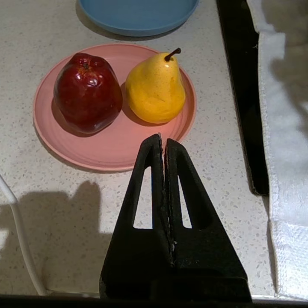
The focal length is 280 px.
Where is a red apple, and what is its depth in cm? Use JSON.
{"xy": [86, 91], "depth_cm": 26.7}
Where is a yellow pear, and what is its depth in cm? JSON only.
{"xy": [156, 87], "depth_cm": 28.4}
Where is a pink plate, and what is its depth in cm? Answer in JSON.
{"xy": [111, 150], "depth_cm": 31.6}
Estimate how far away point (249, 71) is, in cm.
38.9
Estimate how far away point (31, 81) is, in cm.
37.0
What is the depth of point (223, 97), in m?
0.371
